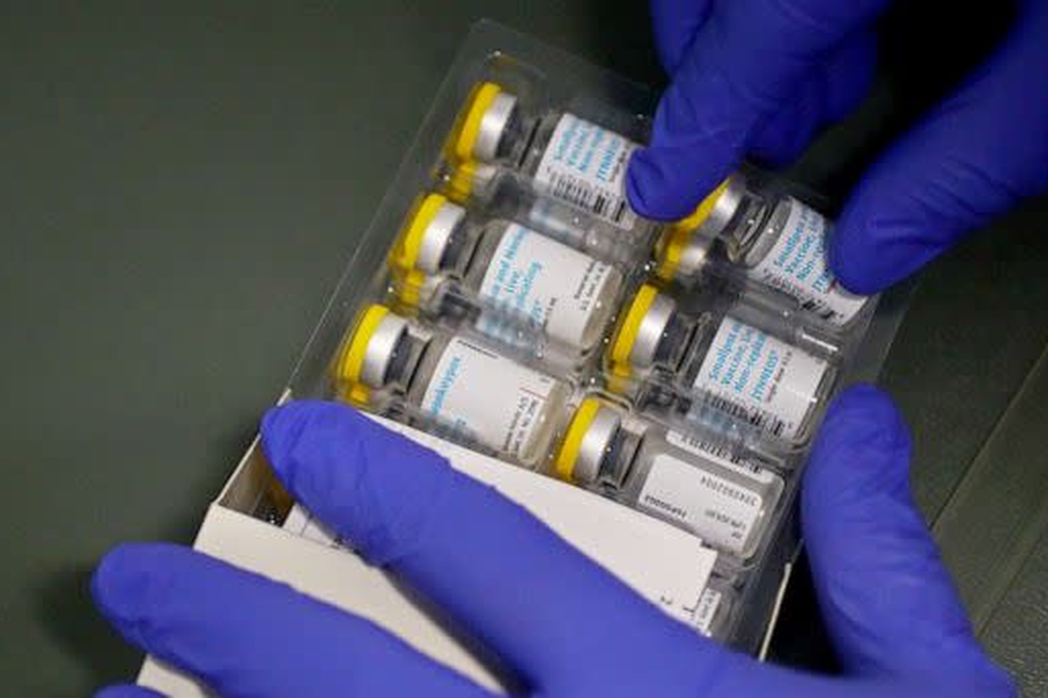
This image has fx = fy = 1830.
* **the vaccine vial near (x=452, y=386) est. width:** 1.6 cm
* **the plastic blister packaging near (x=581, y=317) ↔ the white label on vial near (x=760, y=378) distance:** 3.0 cm
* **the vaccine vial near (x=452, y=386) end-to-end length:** 3.5 cm
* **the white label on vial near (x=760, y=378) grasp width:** 1.9 cm
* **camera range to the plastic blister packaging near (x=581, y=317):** 28.9 cm
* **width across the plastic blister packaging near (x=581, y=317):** 8.0 cm
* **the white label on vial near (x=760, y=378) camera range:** 28.7 cm
